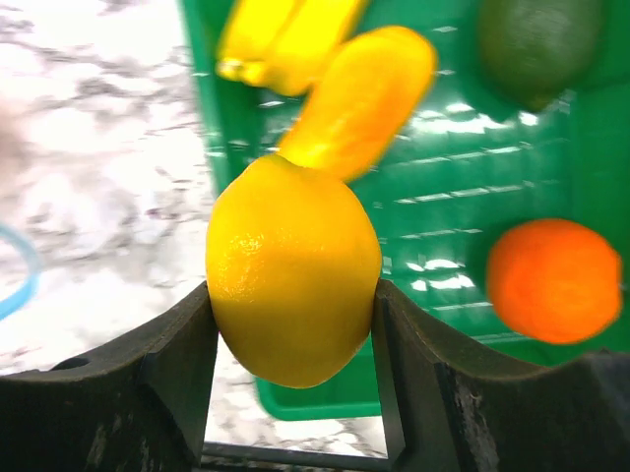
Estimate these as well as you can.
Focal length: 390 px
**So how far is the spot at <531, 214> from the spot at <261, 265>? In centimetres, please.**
roughly 22.9 cm

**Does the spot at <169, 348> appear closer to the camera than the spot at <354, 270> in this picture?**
yep

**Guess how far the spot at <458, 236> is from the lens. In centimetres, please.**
Approximately 28.0 cm.

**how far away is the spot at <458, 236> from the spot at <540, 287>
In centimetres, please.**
It comes to 7.7 cm.

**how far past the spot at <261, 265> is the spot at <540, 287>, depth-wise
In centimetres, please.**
The spot at <540, 287> is farther by 9.6 cm.

